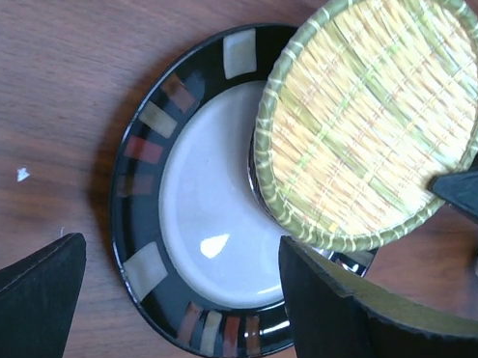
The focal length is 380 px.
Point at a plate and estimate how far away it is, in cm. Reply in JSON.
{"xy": [194, 239], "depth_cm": 24.2}
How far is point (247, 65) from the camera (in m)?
0.23
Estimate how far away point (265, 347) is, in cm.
26.5
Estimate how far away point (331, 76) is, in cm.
23.3
